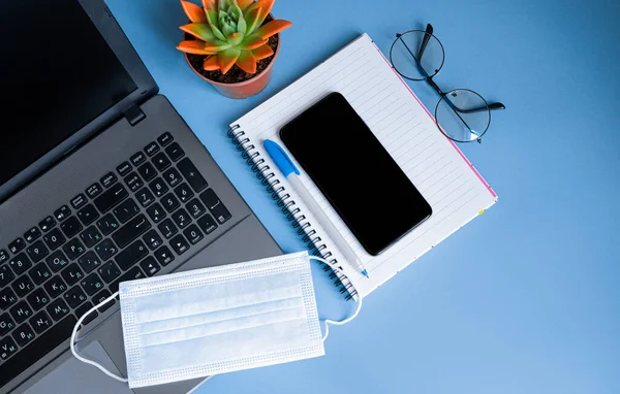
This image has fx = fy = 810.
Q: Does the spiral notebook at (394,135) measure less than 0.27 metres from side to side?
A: Yes
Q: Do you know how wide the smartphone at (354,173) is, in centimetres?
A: 6.8 centimetres
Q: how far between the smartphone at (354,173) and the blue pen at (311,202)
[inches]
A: 1.9 inches
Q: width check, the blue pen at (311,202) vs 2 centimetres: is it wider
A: No
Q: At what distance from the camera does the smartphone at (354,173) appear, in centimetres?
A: 73.7 centimetres
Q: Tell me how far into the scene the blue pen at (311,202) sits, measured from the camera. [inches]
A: 29.0 inches
